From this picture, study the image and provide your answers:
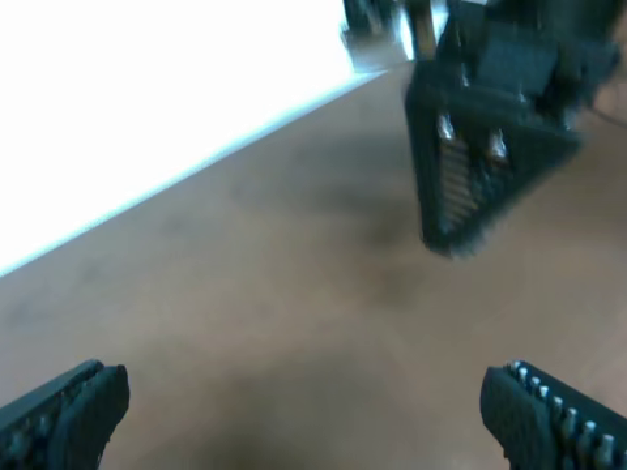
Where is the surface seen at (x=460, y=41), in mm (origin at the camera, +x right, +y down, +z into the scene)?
(58, -77, 168)

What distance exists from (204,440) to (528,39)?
0.33m

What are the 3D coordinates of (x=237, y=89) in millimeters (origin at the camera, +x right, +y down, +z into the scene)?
(-109, -208, 603)

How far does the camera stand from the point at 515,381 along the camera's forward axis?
9.4 centimetres

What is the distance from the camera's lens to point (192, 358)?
1.254 feet

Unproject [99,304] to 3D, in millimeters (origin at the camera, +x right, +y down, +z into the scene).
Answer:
(-230, 75, 451)

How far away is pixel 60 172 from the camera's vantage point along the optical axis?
513mm

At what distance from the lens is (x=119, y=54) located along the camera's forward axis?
493 mm

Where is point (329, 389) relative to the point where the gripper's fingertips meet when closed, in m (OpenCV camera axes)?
(0.015, 0.090, 0.245)

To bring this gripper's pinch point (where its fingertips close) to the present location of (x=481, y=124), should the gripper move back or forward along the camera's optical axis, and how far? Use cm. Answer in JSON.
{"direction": "forward", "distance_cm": 6.3}

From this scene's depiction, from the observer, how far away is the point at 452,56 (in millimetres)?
170

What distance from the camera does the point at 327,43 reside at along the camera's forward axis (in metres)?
0.66

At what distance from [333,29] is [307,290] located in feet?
1.44

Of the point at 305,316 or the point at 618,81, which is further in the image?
the point at 618,81

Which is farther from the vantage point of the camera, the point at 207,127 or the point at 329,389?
the point at 207,127

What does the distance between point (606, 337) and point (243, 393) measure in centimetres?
29.2

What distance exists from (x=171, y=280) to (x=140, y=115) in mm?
227

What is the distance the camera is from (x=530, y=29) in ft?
0.56

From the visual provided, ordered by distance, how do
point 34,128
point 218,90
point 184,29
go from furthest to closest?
point 218,90 > point 184,29 > point 34,128

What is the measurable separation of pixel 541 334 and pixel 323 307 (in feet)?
0.60

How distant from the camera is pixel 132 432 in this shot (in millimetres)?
339

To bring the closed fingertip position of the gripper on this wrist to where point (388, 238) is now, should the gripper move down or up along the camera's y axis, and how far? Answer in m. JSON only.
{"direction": "up", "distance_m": 0.030}

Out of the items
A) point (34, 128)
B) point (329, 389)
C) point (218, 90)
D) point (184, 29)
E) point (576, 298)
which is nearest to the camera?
point (329, 389)

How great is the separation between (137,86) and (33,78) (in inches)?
4.38

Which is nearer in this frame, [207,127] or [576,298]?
[576,298]

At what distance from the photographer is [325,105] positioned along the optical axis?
699 mm

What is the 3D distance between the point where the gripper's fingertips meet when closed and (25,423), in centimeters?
5.3
